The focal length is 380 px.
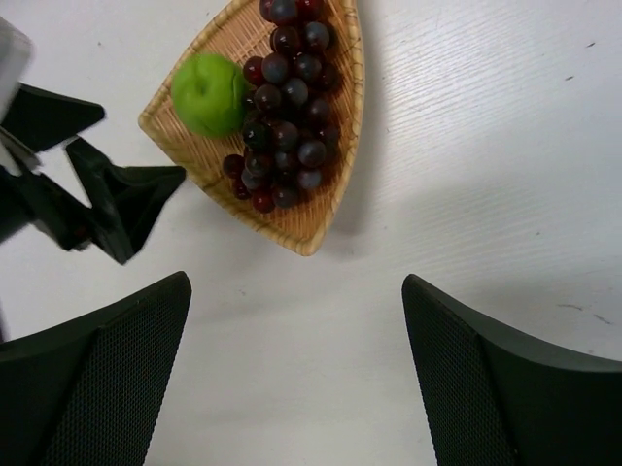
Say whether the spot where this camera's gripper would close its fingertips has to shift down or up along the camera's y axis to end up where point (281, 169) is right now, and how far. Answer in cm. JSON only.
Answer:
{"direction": "up", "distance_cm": 6.7}

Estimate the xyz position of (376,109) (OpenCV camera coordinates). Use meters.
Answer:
(0.053, -0.105, 0.306)

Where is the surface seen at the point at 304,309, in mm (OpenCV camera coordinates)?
(-6, 68, 368)

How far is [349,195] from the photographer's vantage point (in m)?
0.329

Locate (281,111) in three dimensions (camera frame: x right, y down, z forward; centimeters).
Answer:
(-2.1, -9.1, 27.2)

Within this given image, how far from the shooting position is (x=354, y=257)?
337mm

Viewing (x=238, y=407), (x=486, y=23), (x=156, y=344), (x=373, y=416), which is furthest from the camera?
(x=238, y=407)

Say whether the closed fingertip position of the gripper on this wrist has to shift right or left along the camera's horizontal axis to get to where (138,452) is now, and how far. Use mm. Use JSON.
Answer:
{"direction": "left", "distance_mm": 43}

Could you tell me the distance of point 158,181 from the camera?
0.265 m

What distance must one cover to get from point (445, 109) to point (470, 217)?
85 mm

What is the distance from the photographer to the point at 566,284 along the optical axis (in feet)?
0.894

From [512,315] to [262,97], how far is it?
246mm

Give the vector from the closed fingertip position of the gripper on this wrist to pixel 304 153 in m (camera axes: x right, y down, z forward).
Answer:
(0.002, -0.076, 0.115)

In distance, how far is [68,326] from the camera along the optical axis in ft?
0.300

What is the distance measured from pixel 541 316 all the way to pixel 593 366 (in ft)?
0.841

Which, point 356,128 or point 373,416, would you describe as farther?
point 373,416

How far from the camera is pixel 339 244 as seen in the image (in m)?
0.340

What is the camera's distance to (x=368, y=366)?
35.0cm

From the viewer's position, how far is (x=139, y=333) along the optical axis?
107 mm

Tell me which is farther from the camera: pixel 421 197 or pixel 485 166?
pixel 421 197

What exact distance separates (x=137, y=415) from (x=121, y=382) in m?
0.015

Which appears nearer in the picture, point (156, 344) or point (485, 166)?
point (156, 344)

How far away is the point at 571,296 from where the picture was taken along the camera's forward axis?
0.272m

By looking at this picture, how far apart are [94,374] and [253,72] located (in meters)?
0.247

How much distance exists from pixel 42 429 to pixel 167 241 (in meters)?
0.376

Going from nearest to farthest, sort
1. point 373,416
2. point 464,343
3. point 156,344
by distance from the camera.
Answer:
point 464,343
point 156,344
point 373,416

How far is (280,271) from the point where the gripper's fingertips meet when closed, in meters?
0.224
